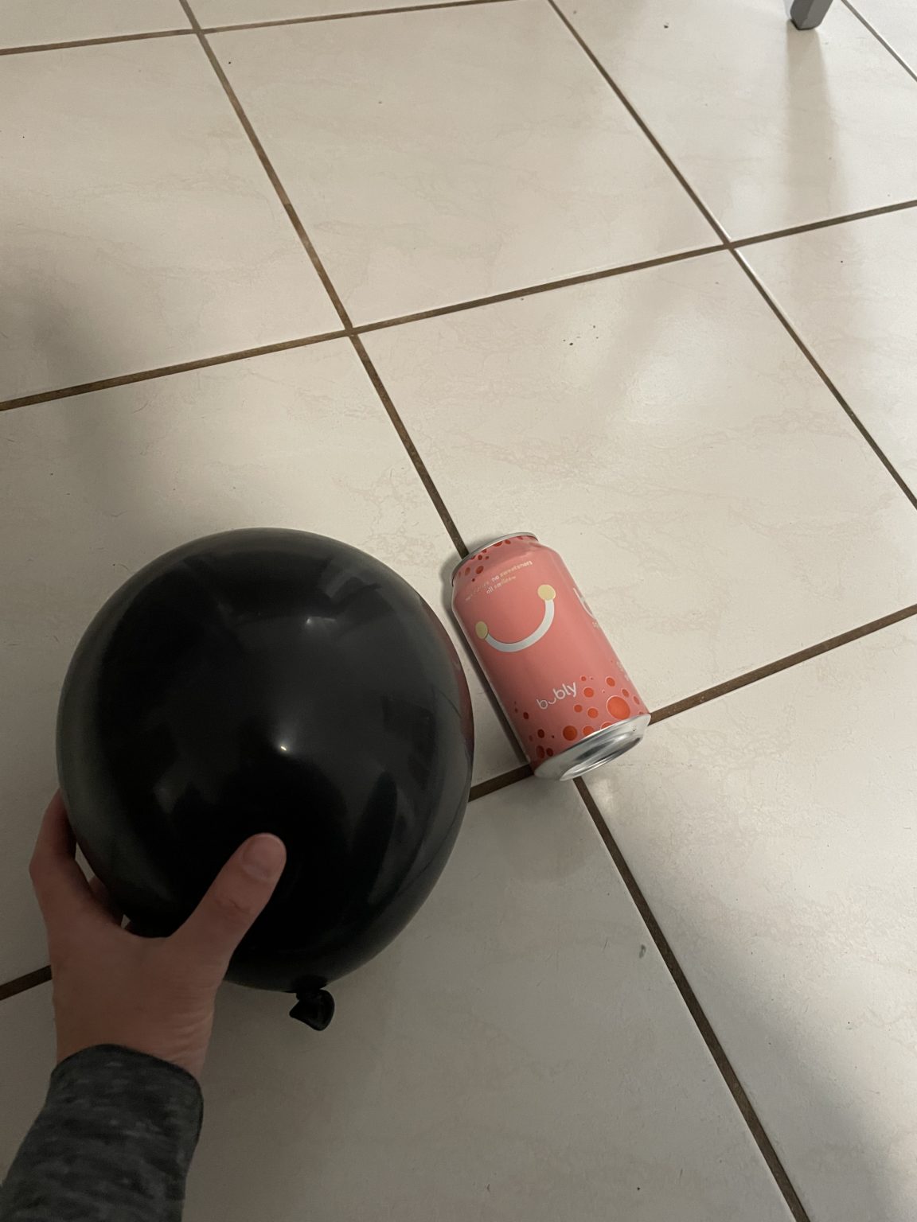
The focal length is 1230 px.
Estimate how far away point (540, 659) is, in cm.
61.7
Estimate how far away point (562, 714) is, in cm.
60.7
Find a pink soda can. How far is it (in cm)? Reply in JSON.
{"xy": [545, 656], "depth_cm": 61.7}
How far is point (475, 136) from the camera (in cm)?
86.5
